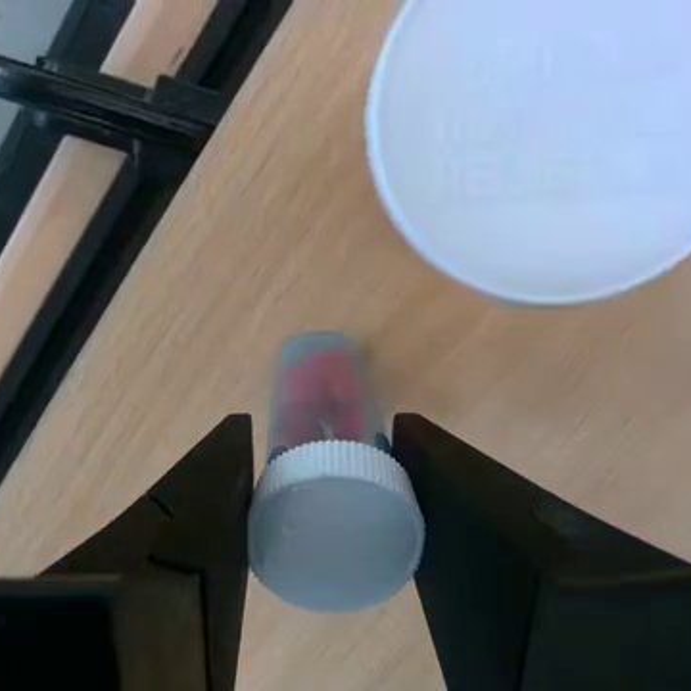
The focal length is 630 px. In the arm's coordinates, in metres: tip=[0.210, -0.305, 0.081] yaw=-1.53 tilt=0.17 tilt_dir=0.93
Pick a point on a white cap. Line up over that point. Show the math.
White cap: pixel (334, 519)
Going straight down, the gripper lands at: (339, 447)
Error right in the image ≈ 0.000 m
Error up in the image ≈ 0.001 m
Image right, in the arm's axes = (cos(yaw), sin(yaw)) = (cos(-1.53), sin(-1.53)) = (0.041, -0.999)
Image up, in the arm's axes = (-sin(yaw), cos(yaw)) = (0.999, 0.041)
Move = error right × image right + error up × image up = 0.000 × (0.041, -0.999) + 0.001 × (0.999, 0.041) = (0.001, 0.000) m
Goal = tip + move = (0.210, -0.305) + (0.001, 0.000) = (0.211, -0.305) m
Length of the move = √(0.001² + 0.000²) = 0.001 m
Already lined up (within 0.02 m)? 0.001 < 0.02, so yes
